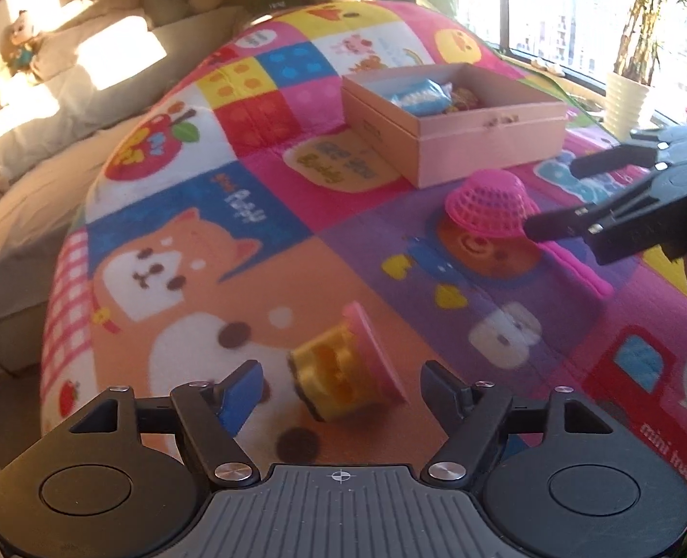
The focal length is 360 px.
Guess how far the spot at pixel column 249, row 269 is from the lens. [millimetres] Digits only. 267
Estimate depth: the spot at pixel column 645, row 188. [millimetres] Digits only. 137
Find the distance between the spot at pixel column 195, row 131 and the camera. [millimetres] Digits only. 404
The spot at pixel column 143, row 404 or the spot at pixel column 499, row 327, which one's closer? spot at pixel column 143, row 404
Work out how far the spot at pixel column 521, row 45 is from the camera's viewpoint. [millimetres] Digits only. 2131
